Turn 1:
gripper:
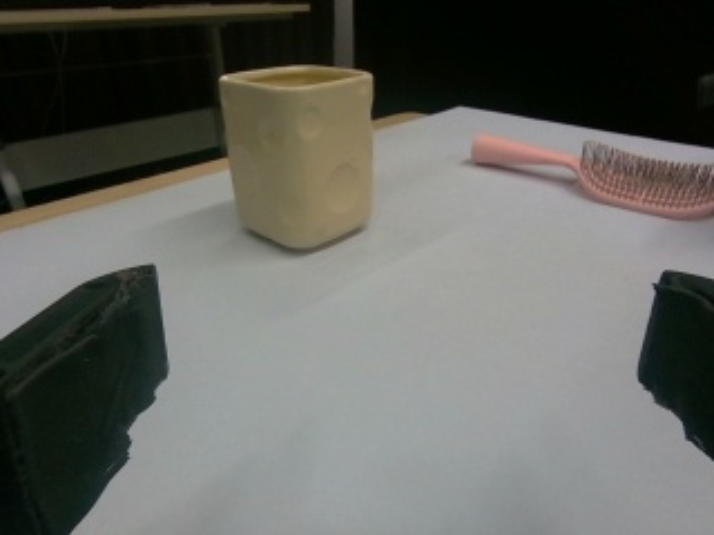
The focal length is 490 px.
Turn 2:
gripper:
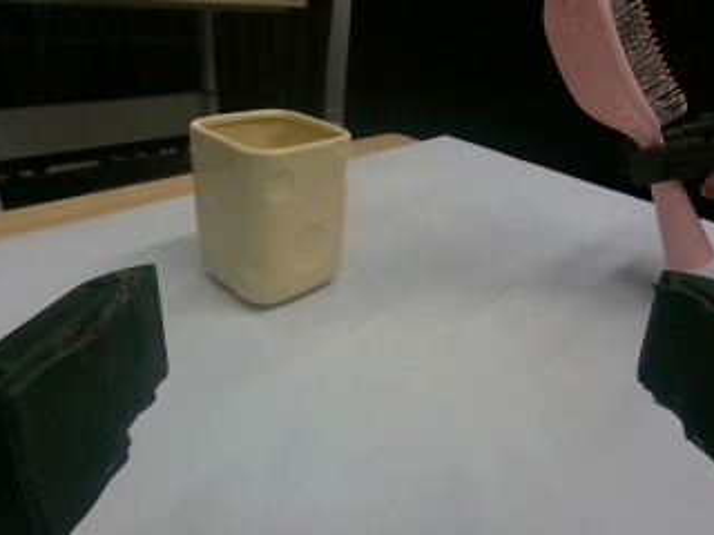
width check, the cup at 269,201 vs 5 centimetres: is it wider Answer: Yes
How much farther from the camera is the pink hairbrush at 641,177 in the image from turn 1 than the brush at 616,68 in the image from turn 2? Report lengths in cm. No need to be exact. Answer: 14 centimetres
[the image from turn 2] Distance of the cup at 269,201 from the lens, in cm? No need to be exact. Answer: 28 centimetres
